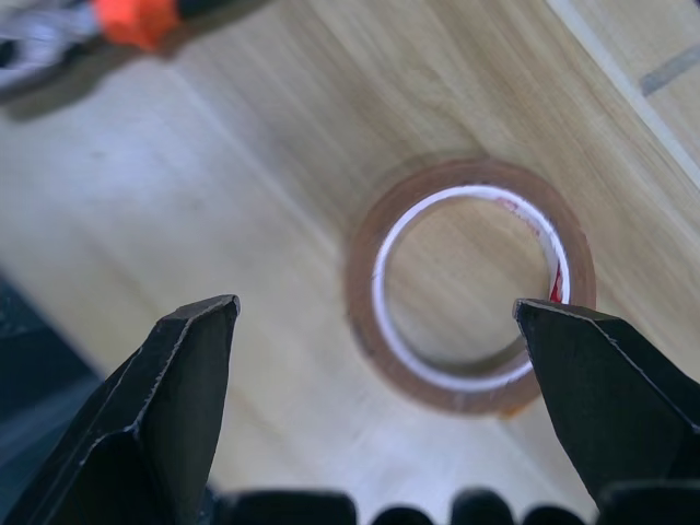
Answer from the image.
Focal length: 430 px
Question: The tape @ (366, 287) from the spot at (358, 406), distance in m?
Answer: 0.048

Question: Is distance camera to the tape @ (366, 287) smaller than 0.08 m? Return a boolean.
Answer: false

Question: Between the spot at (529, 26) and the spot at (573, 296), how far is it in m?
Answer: 0.117

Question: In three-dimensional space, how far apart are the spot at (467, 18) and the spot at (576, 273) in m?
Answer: 0.118

